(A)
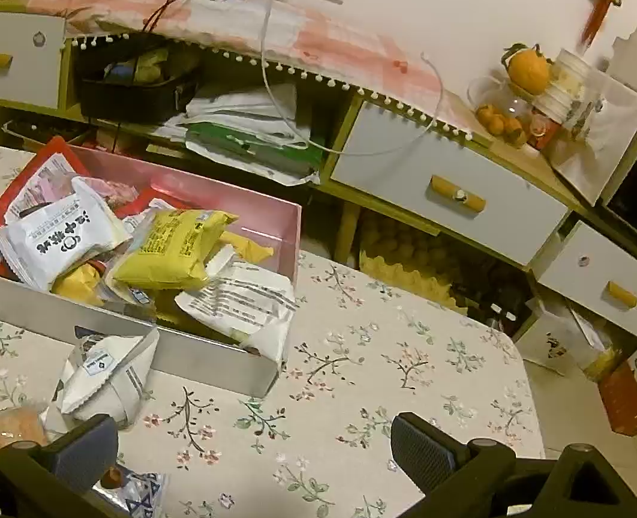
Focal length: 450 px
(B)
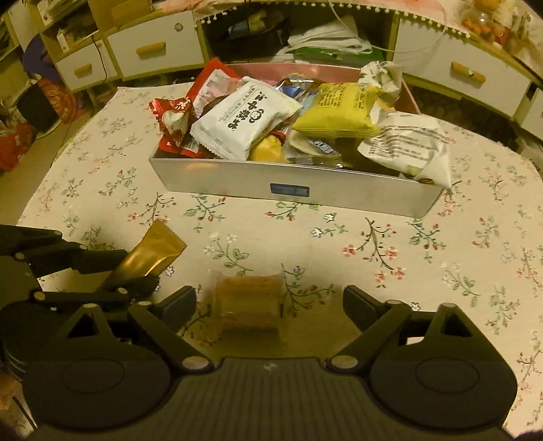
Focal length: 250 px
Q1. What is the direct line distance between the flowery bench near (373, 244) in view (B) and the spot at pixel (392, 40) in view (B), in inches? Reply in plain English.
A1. approx 24.0 in

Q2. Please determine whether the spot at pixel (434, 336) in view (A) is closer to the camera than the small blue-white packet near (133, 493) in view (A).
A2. nope

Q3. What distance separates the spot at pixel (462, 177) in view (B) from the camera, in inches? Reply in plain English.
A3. 8.5 in, roughly.

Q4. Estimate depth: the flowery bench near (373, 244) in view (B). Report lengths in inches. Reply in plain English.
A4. The flowery bench near (373, 244) in view (B) sits about 7.4 in away.

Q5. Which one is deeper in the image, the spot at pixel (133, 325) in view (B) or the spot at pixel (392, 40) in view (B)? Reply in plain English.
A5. The farther one is the spot at pixel (392, 40) in view (B).

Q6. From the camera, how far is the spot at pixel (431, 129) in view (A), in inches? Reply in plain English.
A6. Approximately 29.0 in.

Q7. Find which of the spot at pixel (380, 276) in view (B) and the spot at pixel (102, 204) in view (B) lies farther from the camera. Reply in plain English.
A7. The spot at pixel (102, 204) in view (B) is further.

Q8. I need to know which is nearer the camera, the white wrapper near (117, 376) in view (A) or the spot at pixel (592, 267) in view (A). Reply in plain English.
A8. Looks like the white wrapper near (117, 376) in view (A).

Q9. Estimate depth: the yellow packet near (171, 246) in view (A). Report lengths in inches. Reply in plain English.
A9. 10.2 in or so.

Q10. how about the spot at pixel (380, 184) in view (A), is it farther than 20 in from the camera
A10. yep

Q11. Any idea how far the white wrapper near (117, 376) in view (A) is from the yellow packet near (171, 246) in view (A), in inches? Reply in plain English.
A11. ~3.3 in

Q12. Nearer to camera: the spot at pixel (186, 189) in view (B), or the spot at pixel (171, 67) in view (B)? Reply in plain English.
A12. Looks like the spot at pixel (186, 189) in view (B).

